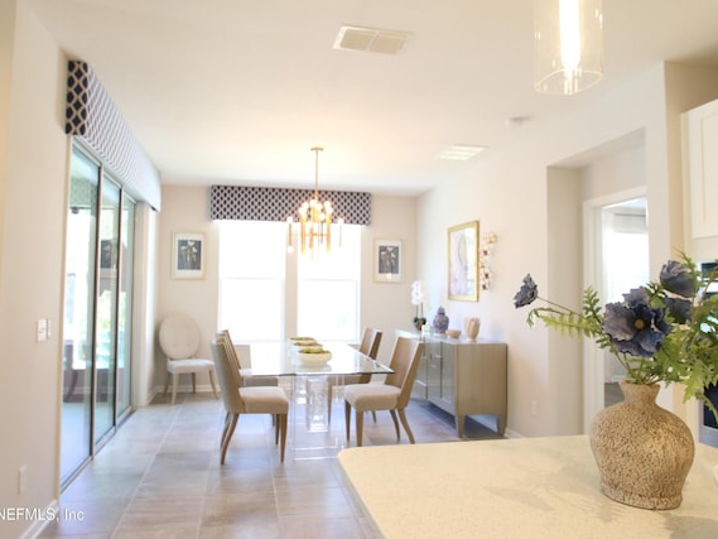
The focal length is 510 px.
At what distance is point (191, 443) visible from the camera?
4.29 metres

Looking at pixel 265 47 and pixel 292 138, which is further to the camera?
pixel 292 138

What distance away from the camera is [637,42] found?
109 inches

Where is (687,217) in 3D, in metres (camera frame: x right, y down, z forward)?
(1.85, -0.29, 2.92)

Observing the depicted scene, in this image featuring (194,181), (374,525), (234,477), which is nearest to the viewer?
(374,525)

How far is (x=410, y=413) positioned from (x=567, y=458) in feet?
13.8

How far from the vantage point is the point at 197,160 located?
5.31 meters

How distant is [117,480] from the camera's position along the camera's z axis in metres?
3.45

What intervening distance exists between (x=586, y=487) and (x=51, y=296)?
278 centimetres

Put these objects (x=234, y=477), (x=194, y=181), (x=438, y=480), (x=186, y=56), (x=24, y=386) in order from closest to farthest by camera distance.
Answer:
1. (x=438, y=480)
2. (x=24, y=386)
3. (x=186, y=56)
4. (x=234, y=477)
5. (x=194, y=181)

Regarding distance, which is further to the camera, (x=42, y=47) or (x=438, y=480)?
(x=42, y=47)

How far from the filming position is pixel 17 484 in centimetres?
239

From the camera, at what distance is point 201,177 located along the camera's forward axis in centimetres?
608

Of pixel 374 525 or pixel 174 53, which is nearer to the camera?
pixel 374 525

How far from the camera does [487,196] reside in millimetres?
5177

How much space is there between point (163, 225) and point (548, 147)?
4645 mm

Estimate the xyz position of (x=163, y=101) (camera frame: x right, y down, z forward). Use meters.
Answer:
(-1.41, -1.21, 3.63)

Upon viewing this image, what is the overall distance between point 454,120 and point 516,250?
4.37 ft

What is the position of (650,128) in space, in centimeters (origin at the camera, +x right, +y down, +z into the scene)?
(176, -85, 311)

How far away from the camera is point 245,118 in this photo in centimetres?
396

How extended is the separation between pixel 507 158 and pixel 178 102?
2940mm

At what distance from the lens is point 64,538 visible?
2.61m

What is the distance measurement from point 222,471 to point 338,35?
9.79 feet
